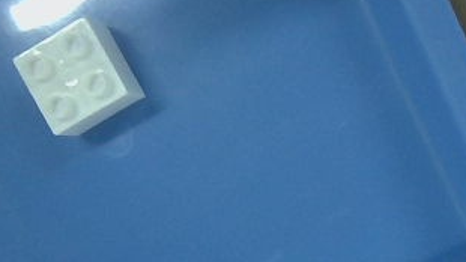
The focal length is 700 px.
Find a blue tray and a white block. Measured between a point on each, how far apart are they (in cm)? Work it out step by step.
Blue tray: pixel (299, 247), depth: about 27.0 cm
White block: pixel (77, 74), depth: about 24.9 cm
Gap in the image plane: about 10.0 cm
Depth gap = 27.0 - 24.9 = 2.1 cm
Distance = sqrt(gap in the image plane^2 + depth gap^2) = sqrt(10.0^2 + 2.1^2) = 10.2 cm
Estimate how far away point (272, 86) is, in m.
0.264
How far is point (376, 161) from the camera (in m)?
0.264
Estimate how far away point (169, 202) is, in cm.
27.2
